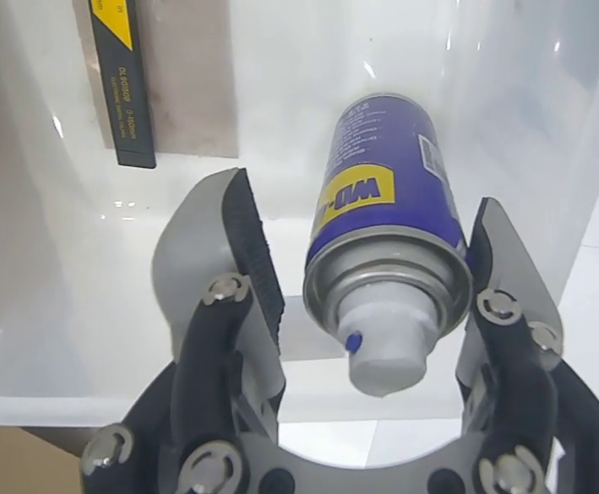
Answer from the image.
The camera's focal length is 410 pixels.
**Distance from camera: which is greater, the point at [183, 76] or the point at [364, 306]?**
the point at [183, 76]

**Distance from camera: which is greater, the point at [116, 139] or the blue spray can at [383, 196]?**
the point at [116, 139]

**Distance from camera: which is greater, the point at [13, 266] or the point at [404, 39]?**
the point at [13, 266]

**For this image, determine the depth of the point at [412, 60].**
Roughly 15.1cm.

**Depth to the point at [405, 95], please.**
Maybe 16.0cm.

